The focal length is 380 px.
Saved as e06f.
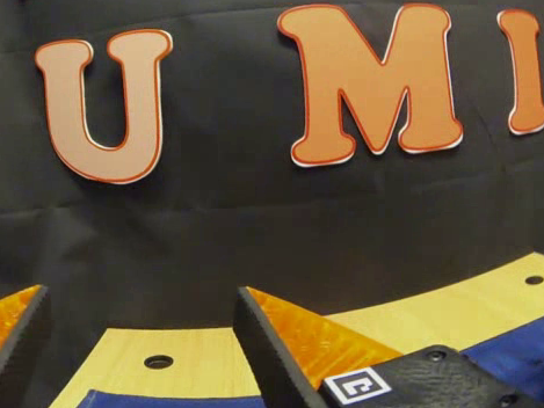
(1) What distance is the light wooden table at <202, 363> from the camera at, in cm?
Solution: 72.1 centimeters.
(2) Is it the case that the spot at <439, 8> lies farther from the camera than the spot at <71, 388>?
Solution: Yes.
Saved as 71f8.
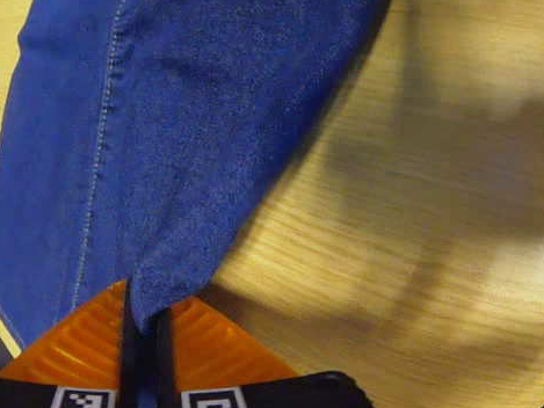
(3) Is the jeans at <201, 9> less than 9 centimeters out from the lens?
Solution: No.
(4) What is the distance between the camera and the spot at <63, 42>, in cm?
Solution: 22.4 centimeters.
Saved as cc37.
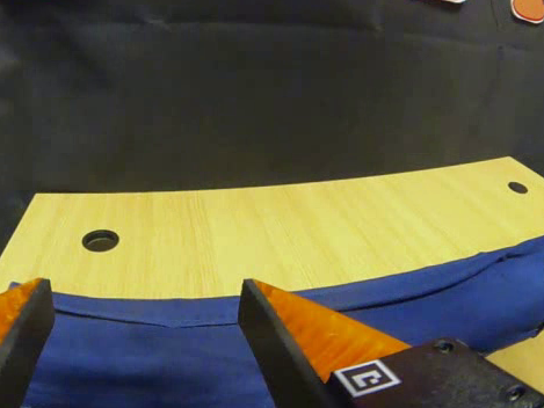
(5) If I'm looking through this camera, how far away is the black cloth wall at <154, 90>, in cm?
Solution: 53.7 centimeters.
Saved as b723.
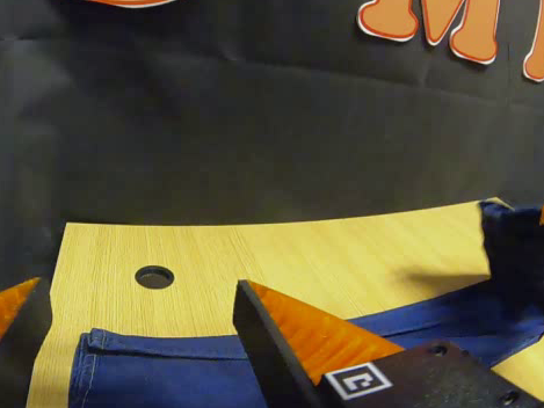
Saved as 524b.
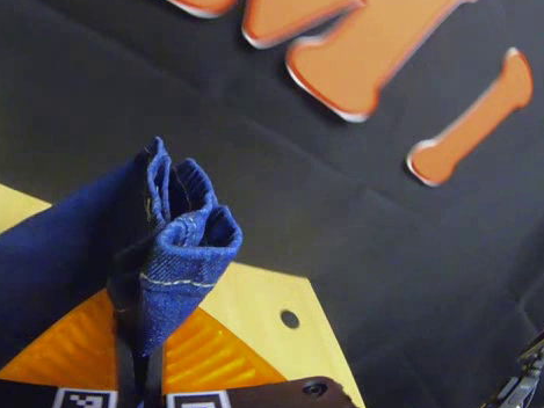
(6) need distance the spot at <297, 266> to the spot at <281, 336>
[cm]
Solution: 23.3 centimeters.
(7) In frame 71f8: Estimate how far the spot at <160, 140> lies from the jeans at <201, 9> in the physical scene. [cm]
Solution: 7.5 centimeters.
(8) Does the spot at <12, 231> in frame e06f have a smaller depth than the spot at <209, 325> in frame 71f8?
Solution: No.
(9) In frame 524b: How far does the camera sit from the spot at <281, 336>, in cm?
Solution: 74.1 centimeters.
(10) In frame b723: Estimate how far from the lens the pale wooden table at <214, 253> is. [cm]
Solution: 64.3 centimeters.
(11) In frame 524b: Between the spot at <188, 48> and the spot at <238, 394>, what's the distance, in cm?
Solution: 42.5 centimeters.
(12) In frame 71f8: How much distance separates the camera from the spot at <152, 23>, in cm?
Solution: 16.4 centimeters.
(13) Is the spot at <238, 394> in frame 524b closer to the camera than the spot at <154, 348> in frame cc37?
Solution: Yes.
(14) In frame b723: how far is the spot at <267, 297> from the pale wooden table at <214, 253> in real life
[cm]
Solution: 50.4 centimeters.
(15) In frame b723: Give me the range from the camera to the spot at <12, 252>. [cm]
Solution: 54.6 centimeters.
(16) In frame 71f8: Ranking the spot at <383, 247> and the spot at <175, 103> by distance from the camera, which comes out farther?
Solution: The spot at <175, 103>.
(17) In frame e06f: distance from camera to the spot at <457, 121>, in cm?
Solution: 79.8 centimeters.
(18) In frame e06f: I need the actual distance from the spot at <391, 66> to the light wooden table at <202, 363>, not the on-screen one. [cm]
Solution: 80.4 centimeters.
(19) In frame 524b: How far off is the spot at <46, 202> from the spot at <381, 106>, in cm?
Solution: 58.9 centimeters.
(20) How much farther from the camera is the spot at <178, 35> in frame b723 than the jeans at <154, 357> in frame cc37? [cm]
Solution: 8.3 centimeters.
